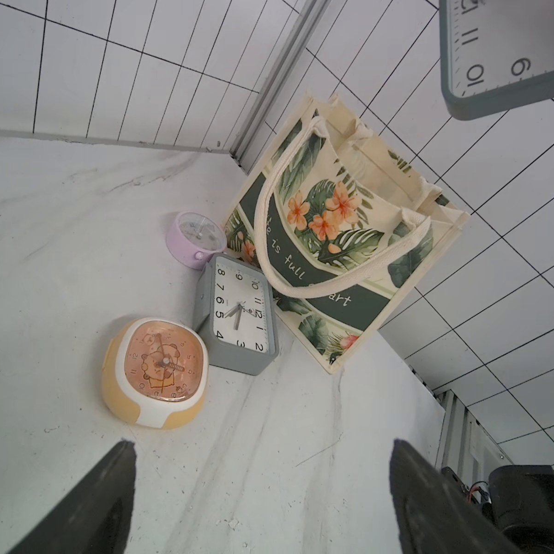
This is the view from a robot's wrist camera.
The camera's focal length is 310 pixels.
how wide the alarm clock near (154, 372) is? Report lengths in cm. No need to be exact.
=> Approximately 10 centimeters.
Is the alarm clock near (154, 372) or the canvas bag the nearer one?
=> The alarm clock.
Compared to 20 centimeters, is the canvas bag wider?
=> Yes.
